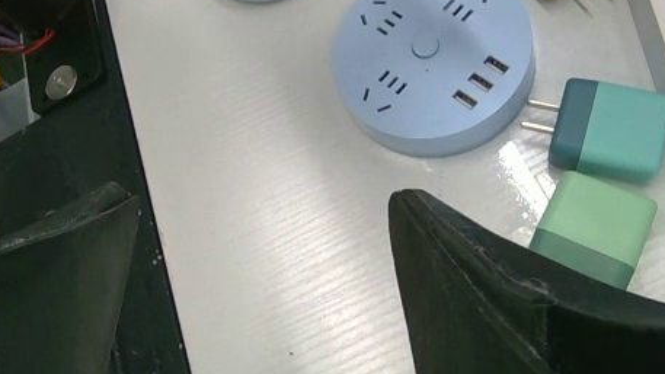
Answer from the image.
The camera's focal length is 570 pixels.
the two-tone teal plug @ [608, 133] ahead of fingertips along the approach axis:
3.3 in
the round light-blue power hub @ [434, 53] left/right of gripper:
right
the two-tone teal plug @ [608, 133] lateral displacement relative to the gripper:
6.2 in right
